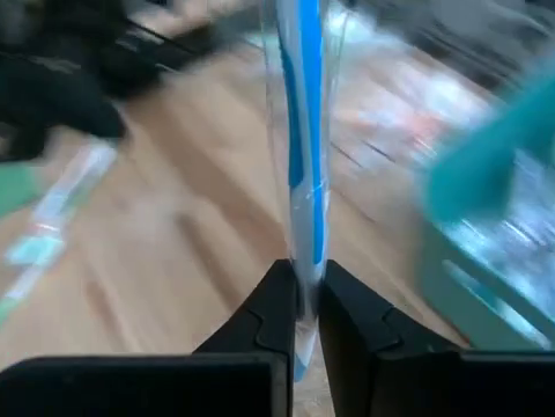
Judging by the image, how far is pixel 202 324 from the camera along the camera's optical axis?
0.323 metres

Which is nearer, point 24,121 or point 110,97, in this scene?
point 24,121

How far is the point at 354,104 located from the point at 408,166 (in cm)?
11.4

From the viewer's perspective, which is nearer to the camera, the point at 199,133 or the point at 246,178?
the point at 246,178

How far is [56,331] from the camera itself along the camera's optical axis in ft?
1.079

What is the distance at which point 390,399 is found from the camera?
0.053 meters

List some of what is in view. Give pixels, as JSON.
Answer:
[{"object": "thin blue-striped clear toothbrush", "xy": [303, 138]}]

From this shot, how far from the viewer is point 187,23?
1.934 feet

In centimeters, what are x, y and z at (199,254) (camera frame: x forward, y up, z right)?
(36.3, -4.4, -7.6)

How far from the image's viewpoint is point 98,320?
1.090 ft

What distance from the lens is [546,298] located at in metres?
0.302

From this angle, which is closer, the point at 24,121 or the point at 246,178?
the point at 24,121

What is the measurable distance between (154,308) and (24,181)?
0.244 m

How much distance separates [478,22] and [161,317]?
475 mm

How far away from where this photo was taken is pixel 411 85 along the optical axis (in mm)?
476

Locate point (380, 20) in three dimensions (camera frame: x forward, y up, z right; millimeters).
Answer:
(543, 274, 151)

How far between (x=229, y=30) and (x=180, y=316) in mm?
440

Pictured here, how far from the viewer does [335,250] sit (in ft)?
1.162
